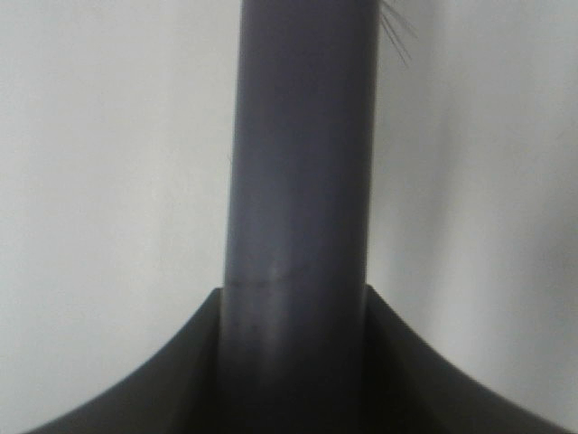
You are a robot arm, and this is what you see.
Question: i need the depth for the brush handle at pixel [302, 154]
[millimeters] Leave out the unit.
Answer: 97

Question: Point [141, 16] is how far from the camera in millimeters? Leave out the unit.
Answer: 296

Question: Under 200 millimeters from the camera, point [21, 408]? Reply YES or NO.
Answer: NO

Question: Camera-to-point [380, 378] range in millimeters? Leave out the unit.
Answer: 87

